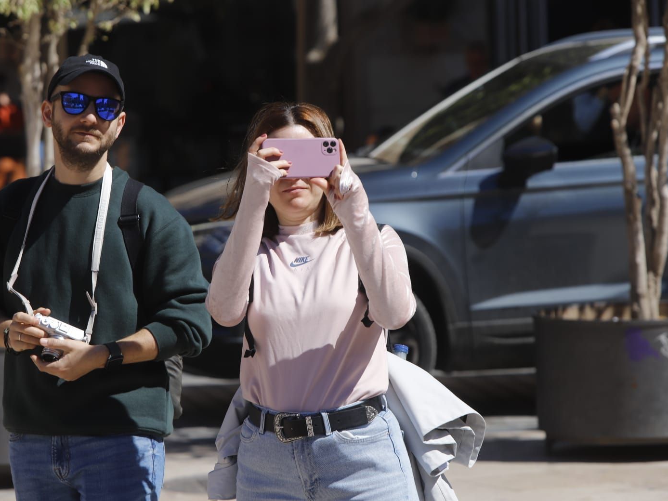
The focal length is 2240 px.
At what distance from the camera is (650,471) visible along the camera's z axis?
11.4m

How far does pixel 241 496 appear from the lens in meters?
5.60

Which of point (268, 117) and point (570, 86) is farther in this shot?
point (570, 86)

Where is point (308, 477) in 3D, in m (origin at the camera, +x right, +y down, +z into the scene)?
(-0.06, 0.55, 5.41)

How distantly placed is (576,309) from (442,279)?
94 cm

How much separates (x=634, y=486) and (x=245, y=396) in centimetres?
547

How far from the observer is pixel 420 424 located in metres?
5.66

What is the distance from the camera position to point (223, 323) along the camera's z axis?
220 inches

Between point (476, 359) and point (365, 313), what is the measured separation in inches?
324

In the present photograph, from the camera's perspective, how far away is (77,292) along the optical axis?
5.81m

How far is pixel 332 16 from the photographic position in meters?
20.3

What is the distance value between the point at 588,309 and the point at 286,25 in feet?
55.6

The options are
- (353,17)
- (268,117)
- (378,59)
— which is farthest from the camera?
(378,59)

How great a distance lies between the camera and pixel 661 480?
36.1 ft

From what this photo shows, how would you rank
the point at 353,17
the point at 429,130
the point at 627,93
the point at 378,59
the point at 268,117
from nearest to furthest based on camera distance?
the point at 268,117, the point at 627,93, the point at 429,130, the point at 353,17, the point at 378,59

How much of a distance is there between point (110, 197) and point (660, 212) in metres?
6.41

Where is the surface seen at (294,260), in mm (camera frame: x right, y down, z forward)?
(-98, 26, 5660)

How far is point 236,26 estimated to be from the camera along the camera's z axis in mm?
28564

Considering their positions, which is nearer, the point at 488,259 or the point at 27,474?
the point at 27,474

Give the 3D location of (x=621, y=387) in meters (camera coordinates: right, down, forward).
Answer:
(1.47, 0.70, 11.48)

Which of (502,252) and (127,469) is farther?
(502,252)

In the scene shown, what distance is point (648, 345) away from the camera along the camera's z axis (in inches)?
450

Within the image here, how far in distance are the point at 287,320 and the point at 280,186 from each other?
0.35 m
